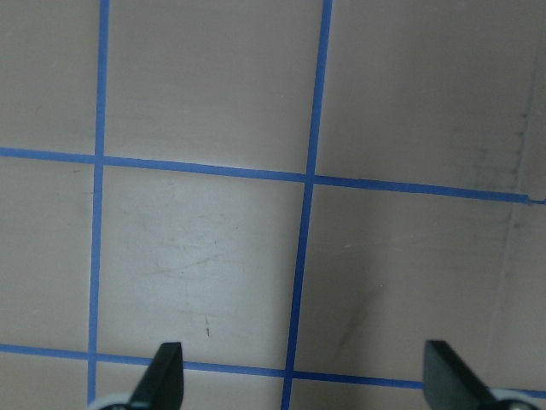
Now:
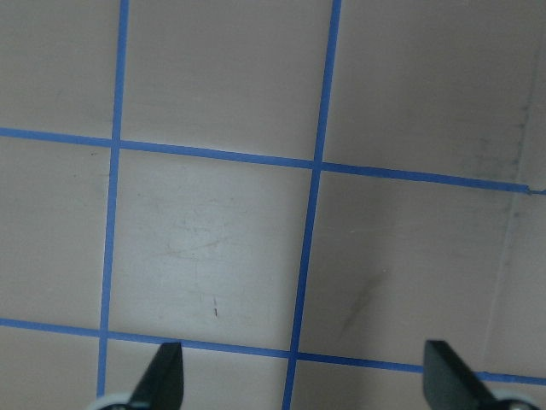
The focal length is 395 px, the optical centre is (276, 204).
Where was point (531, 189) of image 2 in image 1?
[531, 199]
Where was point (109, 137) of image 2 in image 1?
[92, 154]
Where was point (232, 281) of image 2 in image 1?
[224, 300]
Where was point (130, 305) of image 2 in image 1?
[119, 326]
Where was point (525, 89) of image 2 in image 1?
[524, 95]
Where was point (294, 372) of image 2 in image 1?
[290, 392]
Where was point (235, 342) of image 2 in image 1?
[228, 362]
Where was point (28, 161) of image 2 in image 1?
[8, 179]
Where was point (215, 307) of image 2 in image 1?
[207, 326]
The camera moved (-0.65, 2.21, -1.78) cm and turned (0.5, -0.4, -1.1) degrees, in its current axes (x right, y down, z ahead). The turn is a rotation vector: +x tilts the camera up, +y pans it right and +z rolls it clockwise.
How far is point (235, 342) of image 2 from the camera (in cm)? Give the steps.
Match in image 1: (228, 362)
Lens distortion: small
Without the rotation = (228, 362) rotated by (-0.5, 0.4, 1.1) degrees = (228, 365)
Disparity in y = 365 - 342 = 23 px
Pixels from centre = 365 - 204 = 161 px
Depth = (focal length * move down - pixels from centre * move ahead) / disparity = (395 * 2.21 - 161 * (-1.78)) / 23 = (872.95 - (-286.58)) / 23 = 1159.53 / 23 = 50.4 cm
